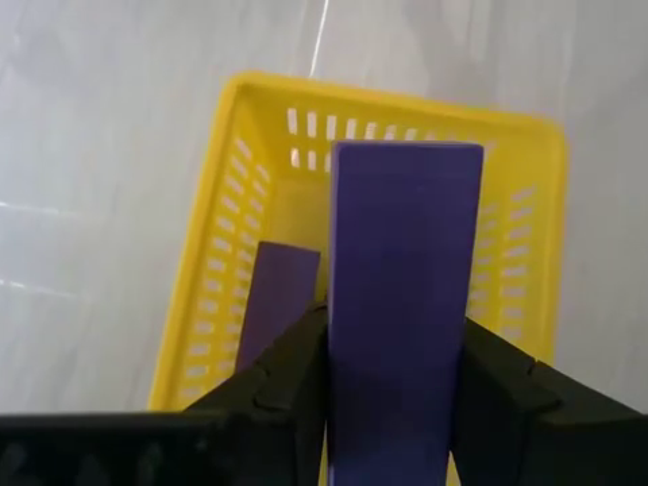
Q: Please tell me the depth of the purple bar at pixel (405,243) as seen from the camera. Use cm. Answer in JSON.
A: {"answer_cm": 7.2}
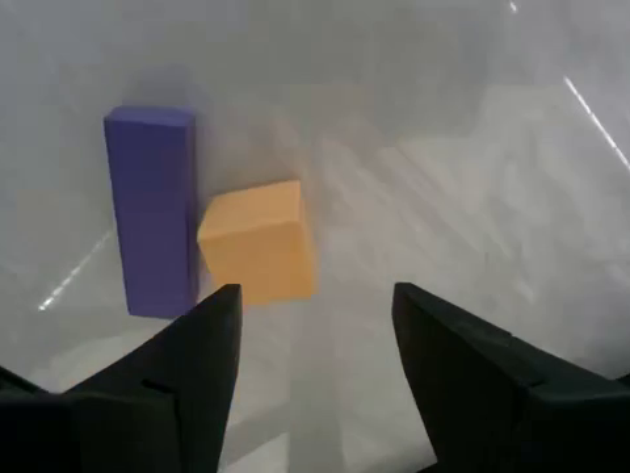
Q: Please tell me the depth of the purple bar at pixel (150,209) as seen from the camera. Use cm. Answer in JSON.
A: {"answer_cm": 12.8}
